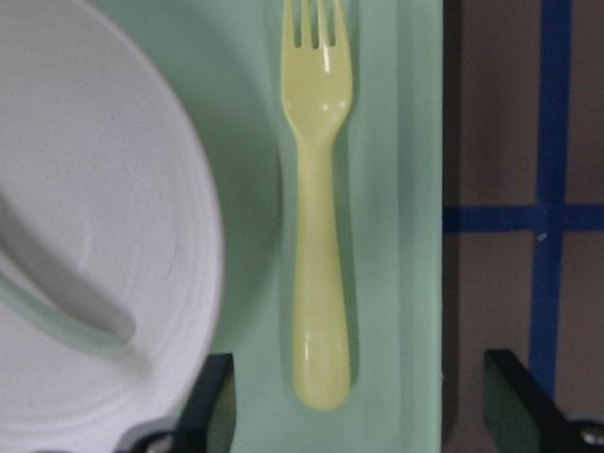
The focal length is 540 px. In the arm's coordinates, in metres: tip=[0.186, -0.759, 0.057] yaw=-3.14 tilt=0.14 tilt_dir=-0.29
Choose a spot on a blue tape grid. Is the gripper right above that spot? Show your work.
Blue tape grid: at (552, 216)
Where the gripper would land: (366, 318)
Offset right in the picture ~ 0.069 m
Offset up in the picture ~ 0.040 m
Picture right, in the arm's axes = (cos(yaw), sin(yaw)) = (cos(-3.14), sin(-3.14)) = (-1.000, -0.002)
Picture up, in the arm's axes = (-sin(yaw), cos(yaw)) = (0.002, -1.000)
Move = offset right * picture right + offset up * picture up = 0.069 * (-1.000, -0.002) + 0.040 * (0.002, -1.000) = (-0.069, -0.040) m
New position = tip + move = (0.186, -0.759) + (-0.069, -0.040) = (0.117, -0.799) m
Distance to move = sqrt((-0.069)**2 + (-0.040)**2) = 0.080 m
Lined up (within 0.02 m)? 0.080 >= 0.02, so no
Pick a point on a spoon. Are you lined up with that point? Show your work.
Spoon: at (56, 323)
Where the gripper would land: (366, 318)
Offset right in the picture ~ -0.128 m
Offset up in the picture ~ -0.003 m
Picture right, in the arm's axes = (cos(yaw), sin(yaw)) = (cos(-3.14), sin(-3.14)) = (-1.000, -0.002)
Picture up, in the arm's axes = (-sin(yaw), cos(yaw)) = (0.002, -1.000)
Move = offset right * picture right + offset up * picture up = -0.128 * (-1.000, -0.002) + (-0.003) * (0.002, -1.000) = (0.128, 0.003) m
New position = tip + move = (0.186, -0.759) + (0.128, 0.003) = (0.314, -0.756) m
Distance to move = sqrt(0.128**2 + 0.003**2) = 0.128 m
Lined up (within 0.02 m)? 0.128 >= 0.02, so no
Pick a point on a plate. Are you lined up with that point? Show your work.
Plate: at (75, 161)
Where the gripper would land: (366, 318)
Offset right in the picture ~ -0.115 m
Offset up in the picture ~ 0.064 m
Picture right, in the arm's axes = (cos(yaw), sin(yaw)) = (cos(-3.14), sin(-3.14)) = (-1.000, -0.002)
Picture up, in the arm's axes = (-sin(yaw), cos(yaw)) = (0.002, -1.000)
Move = offset right * picture right + offset up * picture up = -0.115 * (-1.000, -0.002) + 0.064 * (0.002, -1.000) = (0.115, -0.064) m
New position = tip + move = (0.186, -0.759) + (0.115, -0.064) = (0.301, -0.823) m
Distance to move = sqrt(0.115**2 + (-0.064)**2) = 0.132 m
Lined up (within 0.02 m)? 0.132 >= 0.02, so no
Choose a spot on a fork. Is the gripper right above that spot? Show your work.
Fork: at (316, 68)
Where the gripper would land: (366, 318)
Offset right in the picture ~ -0.017 m
Offset up in the picture ~ 0.097 m
Picture right, in the arm's axes = (cos(yaw), sin(yaw)) = (cos(-3.14), sin(-3.14)) = (-1.000, -0.002)
Picture up, in the arm's axes = (-sin(yaw), cos(yaw)) = (0.002, -1.000)
Move = offset right * picture right + offset up * picture up = -0.017 * (-1.000, -0.002) + 0.097 * (0.002, -1.000) = (0.017, -0.097) m
New position = tip + move = (0.186, -0.759) + (0.017, -0.097) = (0.203, -0.856) m
Distance to move = sqrt(0.017**2 + (-0.097)**2) = 0.098 m
Lined up (within 0.02 m)? 0.098 >= 0.02, so no
